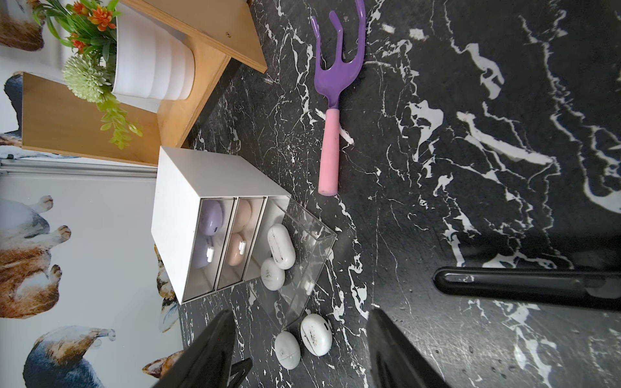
the white drawer cabinet at pixel (188, 201) vs the surface at (159, 347) closest: the white drawer cabinet at pixel (188, 201)
the purple-and-pink toy fork at pixel (332, 100) distance from lens: 0.282 m
true distance the purple-and-pink toy fork at pixel (332, 100) to the white drawer cabinet at pixel (188, 201): 0.218 m
which nearer the surface at (406, 159) vs the surface at (233, 70): the surface at (406, 159)
the surface at (428, 165) z distance from camera: 0.218 m
nearest to cam (the surface at (451, 43)|the surface at (292, 229)): the surface at (451, 43)
the surface at (493, 332) → the surface at (159, 347) length: 0.904 m
